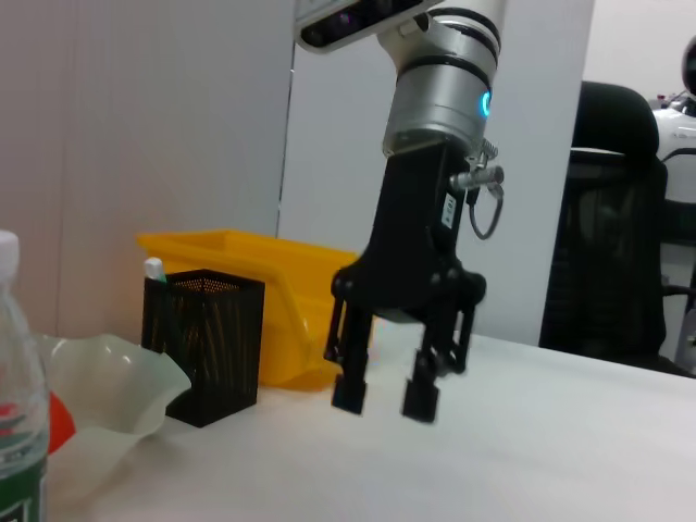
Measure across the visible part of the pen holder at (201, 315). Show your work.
Physical size: about 9.6 cm
Opposite edges: (142, 344), (259, 351)
Apparent size = sqrt((259 - 142)^2 + (351 - 344)^2) = 117 px
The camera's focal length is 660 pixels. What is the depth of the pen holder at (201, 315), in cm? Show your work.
Distance = focal length * physical size / apparent size = 660 * 9.6 / 117 = 54.2 cm
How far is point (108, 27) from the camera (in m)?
0.65
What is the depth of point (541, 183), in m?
0.89
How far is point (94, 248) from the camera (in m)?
0.68
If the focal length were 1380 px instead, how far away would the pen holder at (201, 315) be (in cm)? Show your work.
Distance = focal length * physical size / apparent size = 1380 * 9.6 / 117 = 113.2 cm
